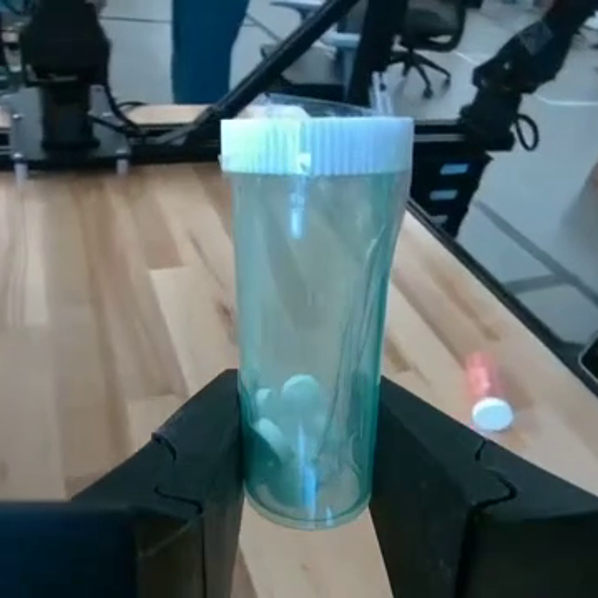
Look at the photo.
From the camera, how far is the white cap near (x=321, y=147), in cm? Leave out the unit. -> 7.3
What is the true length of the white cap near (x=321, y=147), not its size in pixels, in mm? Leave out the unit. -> 28
